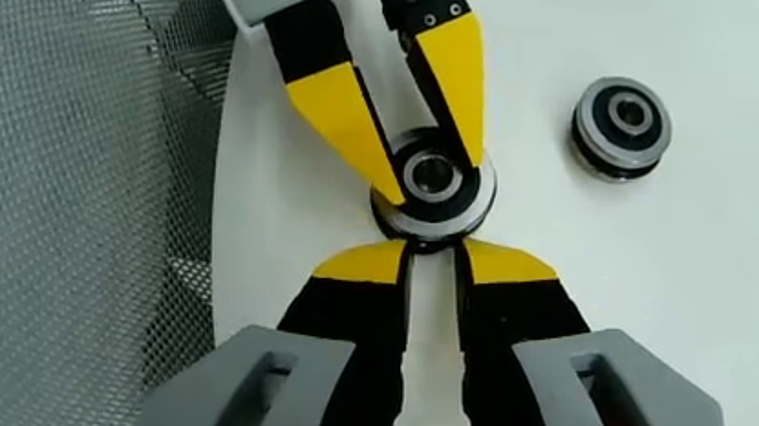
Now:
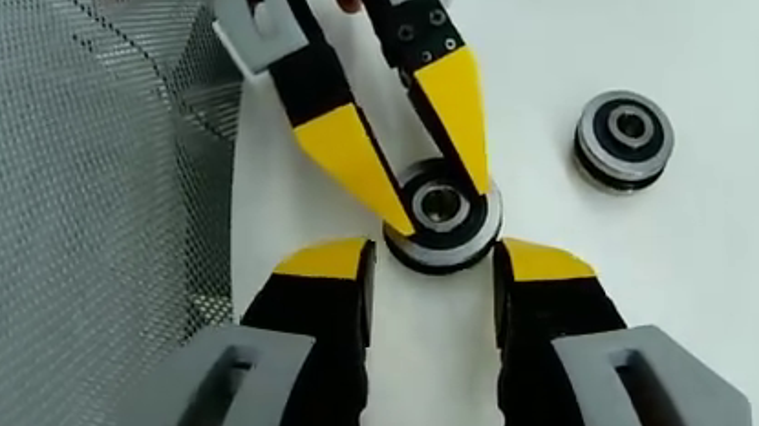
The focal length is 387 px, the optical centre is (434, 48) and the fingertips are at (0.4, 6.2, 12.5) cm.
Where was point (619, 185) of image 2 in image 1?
[613, 172]
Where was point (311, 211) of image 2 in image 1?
[299, 175]
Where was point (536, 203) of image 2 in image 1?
[529, 184]
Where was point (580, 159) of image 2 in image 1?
[577, 143]
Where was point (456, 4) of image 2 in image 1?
out of view
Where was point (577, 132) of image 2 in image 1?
[575, 114]
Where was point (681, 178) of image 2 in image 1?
[674, 172]
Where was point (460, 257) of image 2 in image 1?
[448, 231]
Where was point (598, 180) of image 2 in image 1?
[593, 165]
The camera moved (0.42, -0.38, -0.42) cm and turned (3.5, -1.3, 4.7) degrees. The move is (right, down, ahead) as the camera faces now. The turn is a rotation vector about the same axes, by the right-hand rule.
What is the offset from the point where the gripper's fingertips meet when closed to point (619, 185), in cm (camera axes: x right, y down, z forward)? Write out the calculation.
Match in image 1: (613, 172)
Lens distortion: significant, but it mostly cancels in the depth
Without the rotation = (613, 172) rotated by (-3.5, 1.3, -4.7) degrees = (639, 184)
Disparity in x = 639 - 619 = 20 px
Pixels from centre = 639 - 434 = 205 px
Depth = (focal length * move right - pixels from centre * move ahead) / disparity = (387 * 0.42 - 205 * (-0.42)) / 20 = (162.54 - (-86.1)) / 20 = 248.64 / 20 = 12.4 cm
Right of the camera: about 6.8 cm
Down from the camera: about 5.0 cm
From the fingertips = (right, down, depth) - fingertips = (6.8, 5.0, 12.4) - (0.4, 6.2, 12.5) = (6.4, -1.2, -0.1) cm
Is that point where the fingertips would close? no
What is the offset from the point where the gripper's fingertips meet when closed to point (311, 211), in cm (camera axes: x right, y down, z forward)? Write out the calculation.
Match in image 1: (299, 175)
Lens distortion: too large to triangulate
Depth by eye: about 14.3 cm
Right of the camera: about -5.0 cm
Down from the camera: about 6.6 cm
From the fingertips = (right, down, depth) - fingertips = (-5.0, 6.6, 14.3) - (0.4, 6.2, 12.5) = (-5.4, 0.4, 1.8) cm
Is that point where the fingertips would close? no
